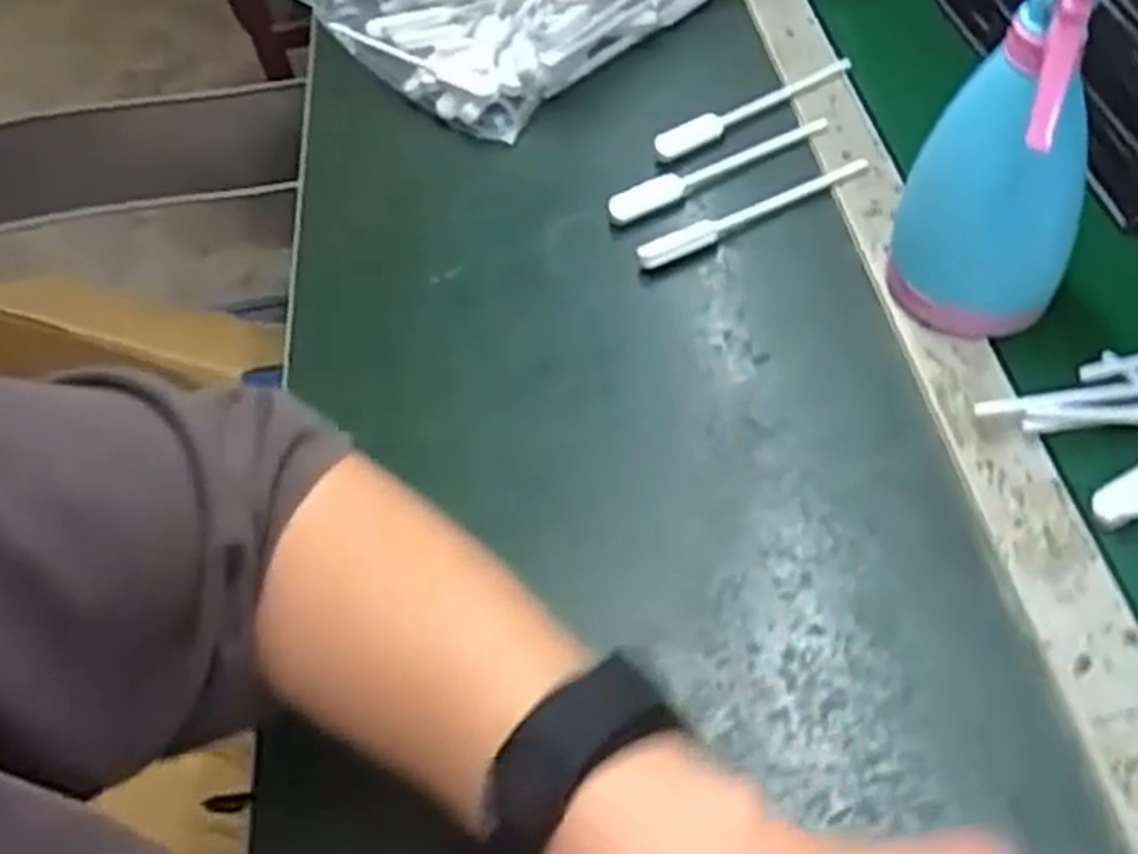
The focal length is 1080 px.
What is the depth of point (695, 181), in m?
0.613
